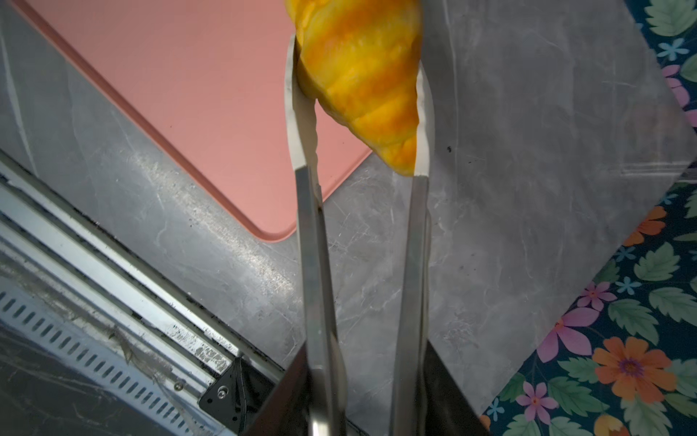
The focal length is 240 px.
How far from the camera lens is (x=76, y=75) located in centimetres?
26.1

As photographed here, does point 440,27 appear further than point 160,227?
Yes

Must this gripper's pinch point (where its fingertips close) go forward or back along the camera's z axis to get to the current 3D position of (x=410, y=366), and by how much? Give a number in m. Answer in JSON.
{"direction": "back", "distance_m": 0.021}

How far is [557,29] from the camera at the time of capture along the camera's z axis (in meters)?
0.353

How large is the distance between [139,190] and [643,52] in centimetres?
74.1

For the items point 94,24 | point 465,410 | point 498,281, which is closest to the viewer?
point 465,410

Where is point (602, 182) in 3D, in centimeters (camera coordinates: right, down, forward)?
(38.3, -4.2, 39.5)

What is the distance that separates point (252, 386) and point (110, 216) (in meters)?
0.262

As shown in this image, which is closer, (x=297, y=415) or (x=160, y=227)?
(x=297, y=415)

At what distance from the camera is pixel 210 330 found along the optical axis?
312 mm

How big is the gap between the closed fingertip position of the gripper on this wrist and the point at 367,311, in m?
0.269

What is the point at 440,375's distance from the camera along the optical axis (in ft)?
0.252

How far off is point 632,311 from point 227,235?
2.078 ft

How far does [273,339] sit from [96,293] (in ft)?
0.687

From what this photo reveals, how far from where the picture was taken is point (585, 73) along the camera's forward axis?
1.209 ft

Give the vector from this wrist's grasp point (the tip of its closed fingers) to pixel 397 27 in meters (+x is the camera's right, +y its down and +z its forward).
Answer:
(0.015, -0.127, 0.015)

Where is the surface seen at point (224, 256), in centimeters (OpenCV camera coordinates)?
(-17.8, 5.5, 30.8)

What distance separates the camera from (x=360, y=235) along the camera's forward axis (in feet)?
1.100

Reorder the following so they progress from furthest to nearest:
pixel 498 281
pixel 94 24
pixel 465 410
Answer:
pixel 498 281 > pixel 94 24 > pixel 465 410

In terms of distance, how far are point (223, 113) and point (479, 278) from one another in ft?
1.338

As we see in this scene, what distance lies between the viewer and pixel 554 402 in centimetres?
39.8

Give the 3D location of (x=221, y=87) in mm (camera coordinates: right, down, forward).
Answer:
(-167, -134, 284)

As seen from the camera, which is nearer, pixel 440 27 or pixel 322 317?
pixel 322 317

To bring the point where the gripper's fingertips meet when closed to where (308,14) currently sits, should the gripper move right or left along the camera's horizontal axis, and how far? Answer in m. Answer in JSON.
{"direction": "left", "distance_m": 0.024}

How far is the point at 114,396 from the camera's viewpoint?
0.974 feet

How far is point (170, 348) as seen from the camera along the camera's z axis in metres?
0.305

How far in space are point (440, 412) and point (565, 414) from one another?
0.491 meters
